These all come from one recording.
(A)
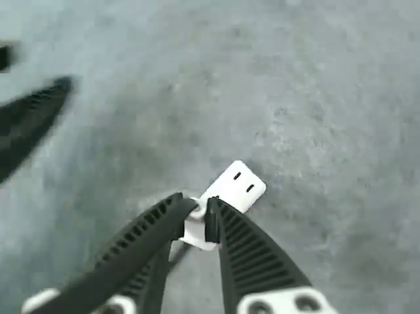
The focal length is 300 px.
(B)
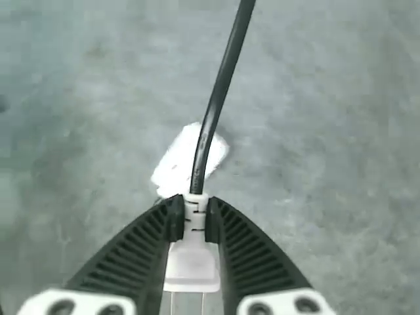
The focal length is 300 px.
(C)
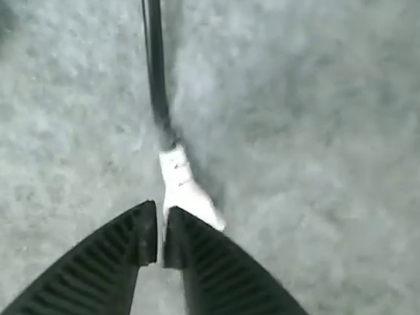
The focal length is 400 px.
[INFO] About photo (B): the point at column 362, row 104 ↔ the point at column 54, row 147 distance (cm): 22.7
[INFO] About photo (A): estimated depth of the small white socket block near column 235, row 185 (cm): 20.8
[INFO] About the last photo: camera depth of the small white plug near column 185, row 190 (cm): 16.4
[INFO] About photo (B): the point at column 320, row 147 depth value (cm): 21.9
